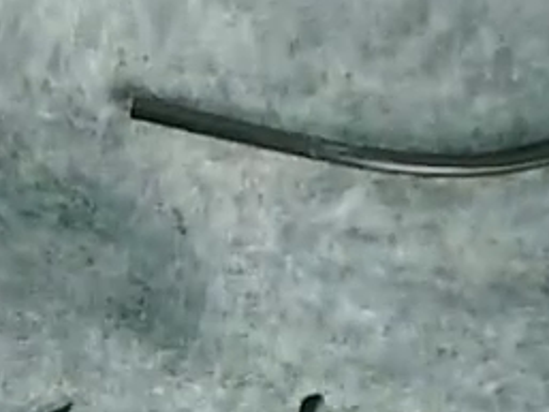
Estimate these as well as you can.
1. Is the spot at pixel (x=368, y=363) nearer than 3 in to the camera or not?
No.
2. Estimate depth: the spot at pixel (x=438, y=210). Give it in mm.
149 mm.
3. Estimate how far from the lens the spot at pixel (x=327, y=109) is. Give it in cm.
14.6 cm.
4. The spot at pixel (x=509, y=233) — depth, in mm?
151 mm.
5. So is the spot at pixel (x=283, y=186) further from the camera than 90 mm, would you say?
Yes.
